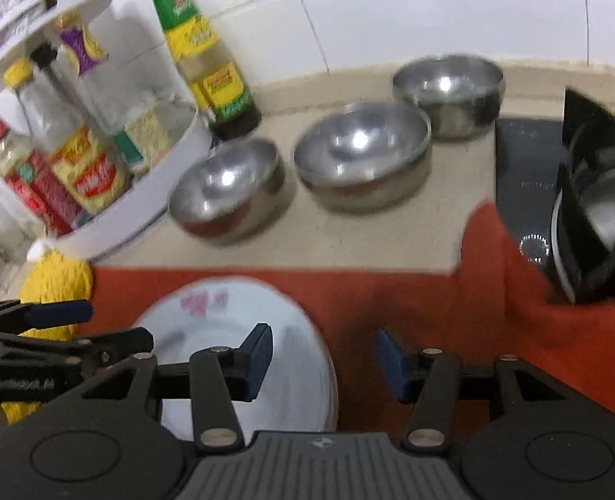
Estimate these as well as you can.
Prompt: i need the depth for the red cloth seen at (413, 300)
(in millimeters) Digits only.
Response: 212

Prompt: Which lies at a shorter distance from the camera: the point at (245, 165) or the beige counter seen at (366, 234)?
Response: beige counter seen at (366, 234)

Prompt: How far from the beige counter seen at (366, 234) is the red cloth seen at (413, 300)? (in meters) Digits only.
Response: 0.078

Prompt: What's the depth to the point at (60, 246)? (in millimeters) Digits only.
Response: 376

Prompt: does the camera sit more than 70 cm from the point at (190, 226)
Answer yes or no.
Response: No

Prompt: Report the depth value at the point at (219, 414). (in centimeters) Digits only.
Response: 6.5

